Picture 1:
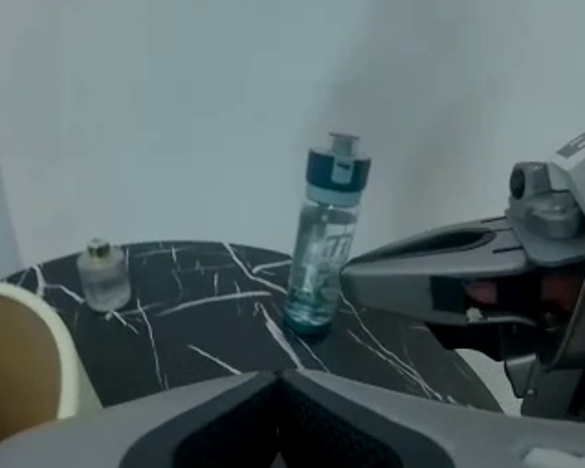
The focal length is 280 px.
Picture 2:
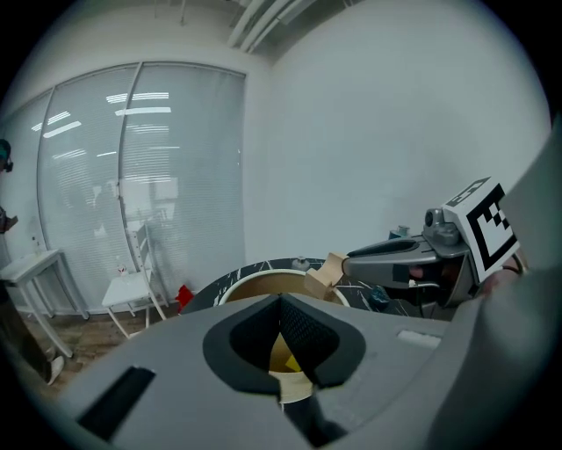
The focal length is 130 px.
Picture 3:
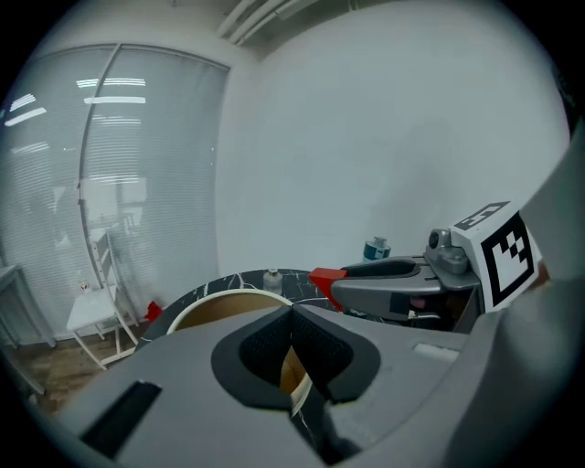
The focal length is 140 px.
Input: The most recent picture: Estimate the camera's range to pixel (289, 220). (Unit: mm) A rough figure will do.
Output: 829
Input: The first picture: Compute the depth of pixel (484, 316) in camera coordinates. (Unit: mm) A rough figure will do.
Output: 103
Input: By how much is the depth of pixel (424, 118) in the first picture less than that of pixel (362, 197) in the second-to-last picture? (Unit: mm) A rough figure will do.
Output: 119
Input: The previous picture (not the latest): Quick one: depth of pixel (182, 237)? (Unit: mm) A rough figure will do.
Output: 1016
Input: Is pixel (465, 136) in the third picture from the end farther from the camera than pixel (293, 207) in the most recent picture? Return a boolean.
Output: False
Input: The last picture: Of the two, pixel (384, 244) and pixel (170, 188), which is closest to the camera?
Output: pixel (384, 244)
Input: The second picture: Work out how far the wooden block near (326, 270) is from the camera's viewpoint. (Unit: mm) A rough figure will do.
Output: 149
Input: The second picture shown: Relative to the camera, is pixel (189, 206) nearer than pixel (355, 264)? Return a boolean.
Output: False
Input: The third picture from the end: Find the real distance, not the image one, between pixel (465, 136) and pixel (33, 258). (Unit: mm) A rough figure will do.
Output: 1581
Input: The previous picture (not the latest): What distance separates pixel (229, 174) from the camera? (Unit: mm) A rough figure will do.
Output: 1136
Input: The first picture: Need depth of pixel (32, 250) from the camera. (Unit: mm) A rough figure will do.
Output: 943
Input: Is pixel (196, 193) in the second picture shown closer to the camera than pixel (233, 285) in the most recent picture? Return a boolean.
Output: False
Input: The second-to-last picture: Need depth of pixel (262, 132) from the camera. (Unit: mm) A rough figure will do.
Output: 1086
